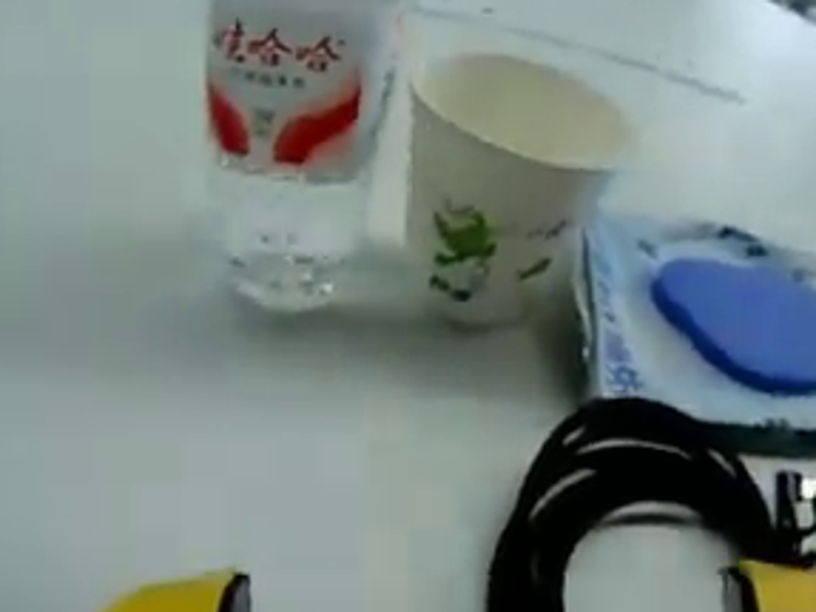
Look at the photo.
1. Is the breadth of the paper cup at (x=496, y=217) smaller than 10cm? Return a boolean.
true
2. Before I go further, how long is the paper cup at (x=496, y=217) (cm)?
9.4cm
